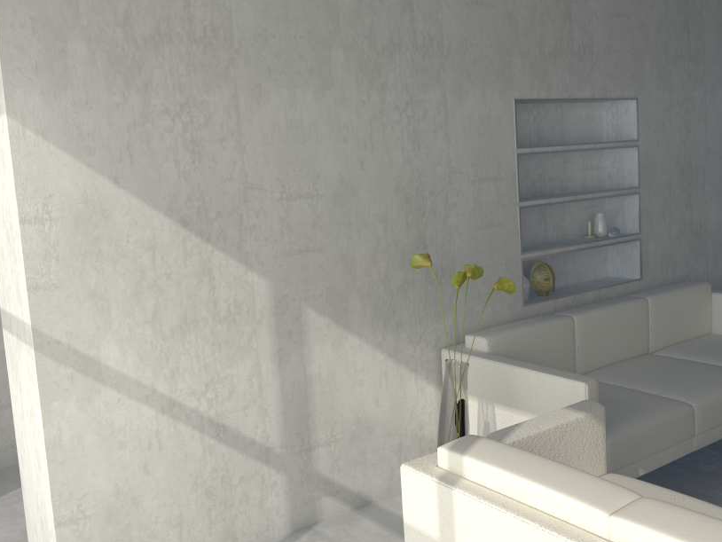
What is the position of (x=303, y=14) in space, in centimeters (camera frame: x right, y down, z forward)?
(-22, -98, 298)

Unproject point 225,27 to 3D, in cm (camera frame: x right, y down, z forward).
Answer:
(-48, -87, 281)

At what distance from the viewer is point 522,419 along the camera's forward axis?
3101 millimetres

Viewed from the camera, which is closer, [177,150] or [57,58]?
[57,58]

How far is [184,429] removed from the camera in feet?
9.31

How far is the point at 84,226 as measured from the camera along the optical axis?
2.58 metres

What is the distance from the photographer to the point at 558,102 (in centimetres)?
408

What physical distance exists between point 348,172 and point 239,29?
692mm

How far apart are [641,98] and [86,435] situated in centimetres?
324

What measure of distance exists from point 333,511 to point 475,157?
5.42ft

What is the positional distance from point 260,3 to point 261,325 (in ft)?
3.93

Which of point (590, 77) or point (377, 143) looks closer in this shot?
point (377, 143)

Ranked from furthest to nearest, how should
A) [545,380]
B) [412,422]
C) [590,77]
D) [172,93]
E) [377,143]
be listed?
[590,77] → [412,422] → [377,143] → [545,380] → [172,93]

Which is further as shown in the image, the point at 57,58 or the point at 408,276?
the point at 408,276

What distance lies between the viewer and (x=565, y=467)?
1922 mm

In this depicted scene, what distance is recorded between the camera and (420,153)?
11.0ft

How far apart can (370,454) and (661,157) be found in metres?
2.37

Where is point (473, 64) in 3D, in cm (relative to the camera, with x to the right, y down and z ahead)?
(50, -92, 349)

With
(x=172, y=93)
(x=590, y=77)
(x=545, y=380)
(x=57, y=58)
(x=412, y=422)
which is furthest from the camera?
(x=590, y=77)

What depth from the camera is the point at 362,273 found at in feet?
10.6

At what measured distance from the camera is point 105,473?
2688 millimetres

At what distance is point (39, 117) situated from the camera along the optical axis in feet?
8.12

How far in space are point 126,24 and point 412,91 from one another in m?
1.22
